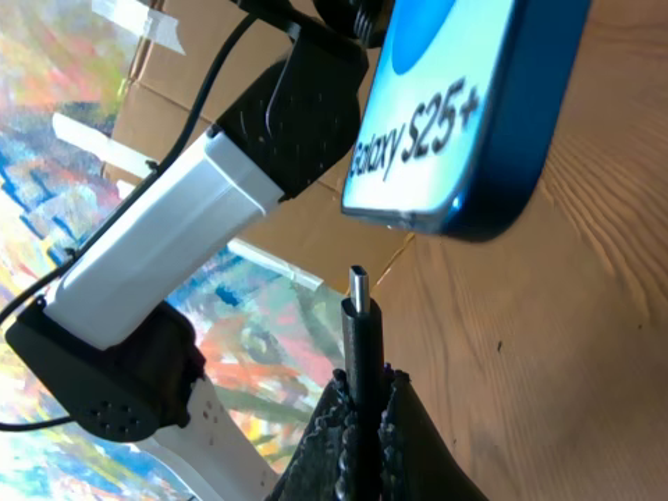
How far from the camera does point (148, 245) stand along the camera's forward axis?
0.867 ft

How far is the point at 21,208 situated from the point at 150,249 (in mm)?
951

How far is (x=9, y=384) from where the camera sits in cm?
124.4

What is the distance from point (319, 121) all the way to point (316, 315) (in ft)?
2.995

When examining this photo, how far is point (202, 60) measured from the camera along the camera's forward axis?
2.679 feet

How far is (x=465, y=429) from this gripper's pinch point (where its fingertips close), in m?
0.466

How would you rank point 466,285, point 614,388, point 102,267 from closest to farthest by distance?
point 102,267 → point 614,388 → point 466,285

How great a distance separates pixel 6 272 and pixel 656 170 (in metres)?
1.297

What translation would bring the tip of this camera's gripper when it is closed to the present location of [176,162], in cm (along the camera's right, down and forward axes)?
(-9.0, -8.3, 15.5)

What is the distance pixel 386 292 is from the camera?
916 mm

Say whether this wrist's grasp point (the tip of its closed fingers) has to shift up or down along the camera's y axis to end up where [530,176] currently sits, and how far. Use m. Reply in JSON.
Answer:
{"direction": "up", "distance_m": 0.042}

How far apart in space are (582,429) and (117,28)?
920mm

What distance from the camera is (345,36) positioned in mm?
223

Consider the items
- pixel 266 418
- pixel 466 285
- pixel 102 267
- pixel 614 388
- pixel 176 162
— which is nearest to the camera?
pixel 176 162

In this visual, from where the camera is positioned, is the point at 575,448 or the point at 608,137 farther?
the point at 608,137

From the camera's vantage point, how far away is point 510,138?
4.5 cm

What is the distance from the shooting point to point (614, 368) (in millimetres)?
368

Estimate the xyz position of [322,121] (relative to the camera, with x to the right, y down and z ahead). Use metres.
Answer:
(-0.006, -0.063, 0.221)

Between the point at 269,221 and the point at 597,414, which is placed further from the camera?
the point at 269,221

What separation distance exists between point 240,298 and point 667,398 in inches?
35.61

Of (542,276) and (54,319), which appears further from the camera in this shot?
(542,276)

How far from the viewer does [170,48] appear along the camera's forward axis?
2.661ft

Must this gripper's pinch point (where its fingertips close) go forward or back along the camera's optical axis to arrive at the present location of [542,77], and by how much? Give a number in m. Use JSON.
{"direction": "back", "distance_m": 0.050}

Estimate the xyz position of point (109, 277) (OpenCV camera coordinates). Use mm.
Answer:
(-134, 16, 276)

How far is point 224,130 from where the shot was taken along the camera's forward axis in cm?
22.9

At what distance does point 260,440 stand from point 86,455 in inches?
23.40

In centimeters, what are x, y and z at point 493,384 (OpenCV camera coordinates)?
(17.9, 15.0, 49.7)
